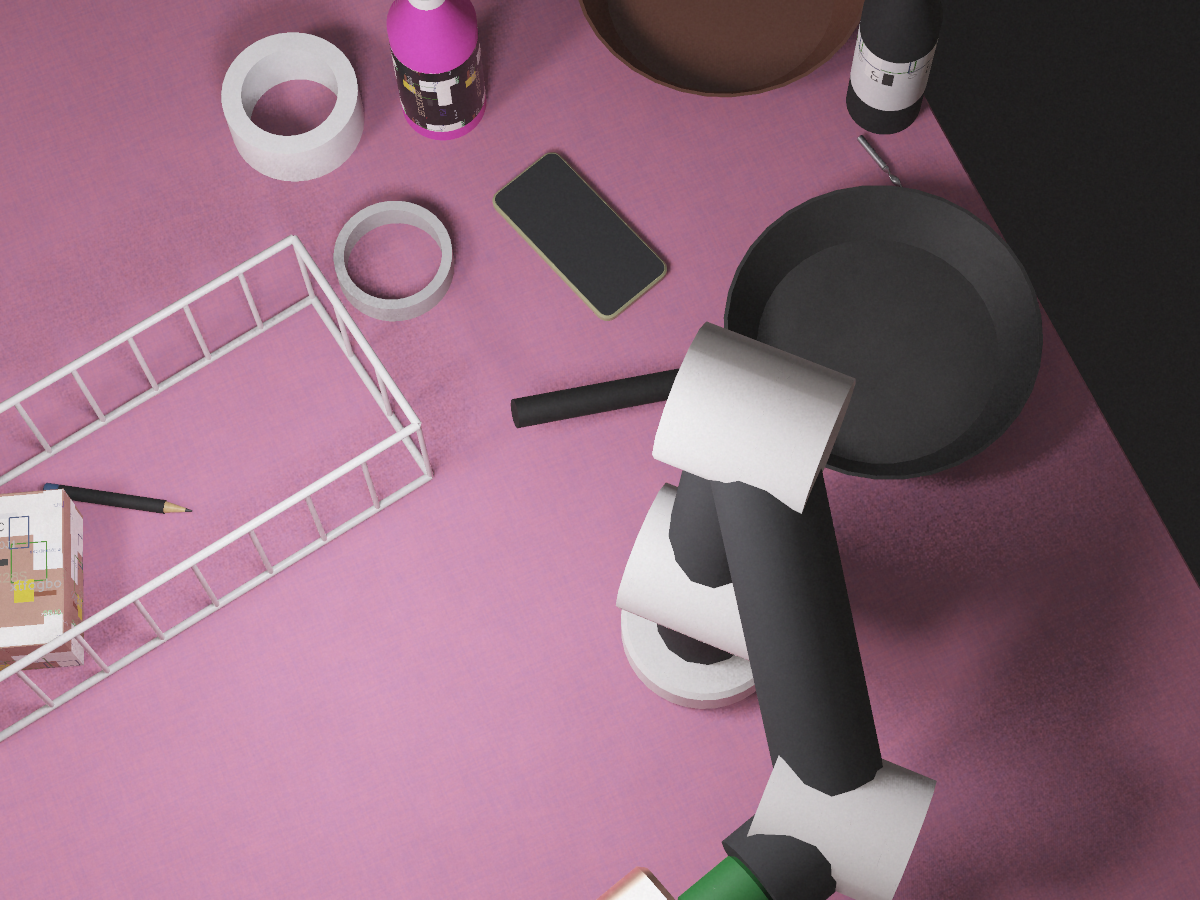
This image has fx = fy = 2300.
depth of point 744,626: 4.8 feet
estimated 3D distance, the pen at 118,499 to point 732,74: 1.9 feet
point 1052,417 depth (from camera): 5.8 feet
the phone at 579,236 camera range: 5.9 feet
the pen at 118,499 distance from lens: 5.7 feet
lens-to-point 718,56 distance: 6.1 feet
